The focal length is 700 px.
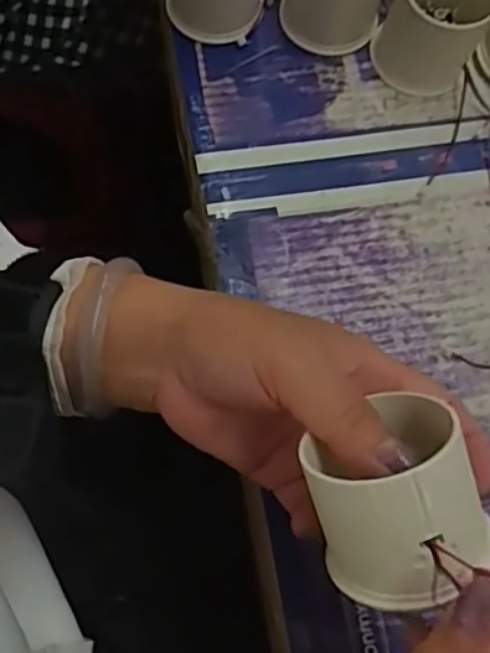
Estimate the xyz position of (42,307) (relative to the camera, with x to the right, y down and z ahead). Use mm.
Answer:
(-84, -8, 285)

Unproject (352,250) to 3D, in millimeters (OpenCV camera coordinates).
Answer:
(56, -39, 385)

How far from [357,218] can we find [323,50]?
0.359 feet

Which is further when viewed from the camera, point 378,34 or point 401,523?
point 378,34

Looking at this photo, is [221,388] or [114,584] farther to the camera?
[114,584]

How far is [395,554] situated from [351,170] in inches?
9.44

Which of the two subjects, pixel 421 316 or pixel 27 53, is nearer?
pixel 421 316

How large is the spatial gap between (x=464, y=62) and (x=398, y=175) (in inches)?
2.95

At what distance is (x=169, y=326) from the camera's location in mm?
270

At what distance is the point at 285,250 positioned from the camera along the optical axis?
1.247ft

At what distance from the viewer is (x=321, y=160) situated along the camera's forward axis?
0.40 meters

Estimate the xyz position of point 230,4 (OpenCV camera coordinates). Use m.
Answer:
(-0.010, -0.181, 0.413)

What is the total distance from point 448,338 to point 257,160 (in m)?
0.14

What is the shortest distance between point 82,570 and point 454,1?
0.37 meters

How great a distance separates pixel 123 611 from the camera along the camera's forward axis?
340mm

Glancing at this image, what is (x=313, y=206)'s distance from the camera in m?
0.39

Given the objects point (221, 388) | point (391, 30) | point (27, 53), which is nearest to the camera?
point (221, 388)

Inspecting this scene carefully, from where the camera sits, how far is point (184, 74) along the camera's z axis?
0.42 m

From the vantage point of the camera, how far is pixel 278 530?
1.229 feet

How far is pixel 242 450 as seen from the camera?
11.38 inches

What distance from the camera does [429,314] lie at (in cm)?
37.6

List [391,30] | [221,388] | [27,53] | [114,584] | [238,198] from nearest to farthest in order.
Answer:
[221,388]
[114,584]
[238,198]
[391,30]
[27,53]
